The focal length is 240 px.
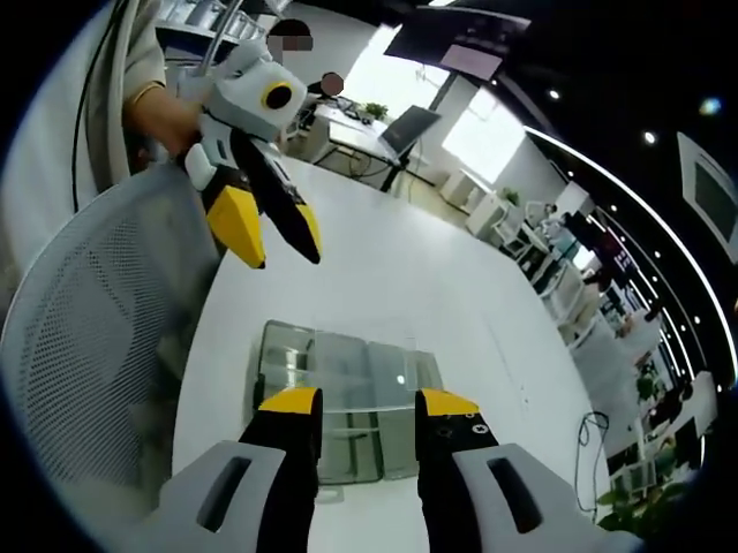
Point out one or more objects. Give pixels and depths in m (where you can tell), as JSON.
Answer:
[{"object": "box", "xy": [283, 358], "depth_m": 0.253}, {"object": "mesh chair", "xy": [93, 347]}]

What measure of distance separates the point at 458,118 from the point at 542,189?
2.768m

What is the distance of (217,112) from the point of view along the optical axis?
121mm

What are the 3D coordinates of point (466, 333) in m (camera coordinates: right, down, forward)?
(0.197, 0.106, 0.462)

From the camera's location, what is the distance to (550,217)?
3470 millimetres

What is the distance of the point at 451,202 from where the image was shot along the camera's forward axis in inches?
171.84

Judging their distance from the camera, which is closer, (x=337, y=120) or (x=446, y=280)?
(x=446, y=280)

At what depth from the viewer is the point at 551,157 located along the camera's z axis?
4.027 m

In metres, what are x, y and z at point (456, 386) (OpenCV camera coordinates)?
(0.139, 0.169, 0.350)

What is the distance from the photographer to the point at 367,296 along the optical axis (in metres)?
0.400

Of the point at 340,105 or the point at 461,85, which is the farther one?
the point at 461,85

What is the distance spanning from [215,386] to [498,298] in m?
0.725

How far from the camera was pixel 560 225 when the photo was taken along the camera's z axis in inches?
120.12

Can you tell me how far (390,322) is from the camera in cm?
38.3

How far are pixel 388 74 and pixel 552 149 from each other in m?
3.998

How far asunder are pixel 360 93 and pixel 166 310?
4720 millimetres

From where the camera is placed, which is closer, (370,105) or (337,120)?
(337,120)

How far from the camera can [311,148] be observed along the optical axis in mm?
2181
